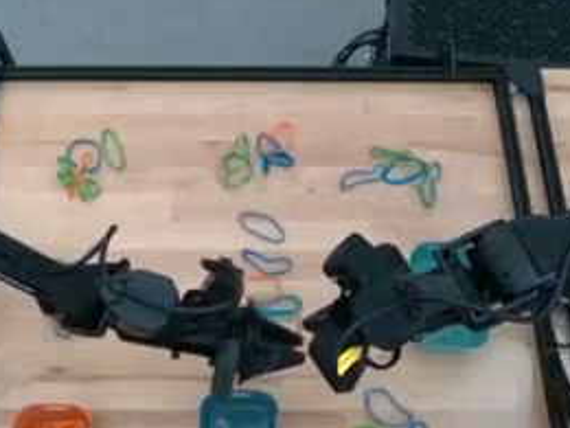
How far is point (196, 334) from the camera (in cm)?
76.2
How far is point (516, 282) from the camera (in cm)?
59.9
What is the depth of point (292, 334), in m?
0.807
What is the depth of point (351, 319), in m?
0.714
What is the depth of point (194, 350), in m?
0.770
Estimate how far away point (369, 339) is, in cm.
72.5
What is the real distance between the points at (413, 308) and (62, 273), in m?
0.374
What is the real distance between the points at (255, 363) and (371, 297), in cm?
20.3
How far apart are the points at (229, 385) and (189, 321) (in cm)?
9.1
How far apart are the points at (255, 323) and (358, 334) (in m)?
0.149
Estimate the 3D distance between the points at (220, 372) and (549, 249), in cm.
33.0
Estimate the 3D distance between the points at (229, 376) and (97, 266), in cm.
19.7
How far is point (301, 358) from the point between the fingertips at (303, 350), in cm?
2.4
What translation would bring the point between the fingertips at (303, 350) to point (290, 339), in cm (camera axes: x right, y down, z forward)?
-1.3, -0.8, 1.8
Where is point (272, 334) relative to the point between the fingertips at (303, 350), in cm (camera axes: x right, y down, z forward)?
-3.4, -1.3, 2.1
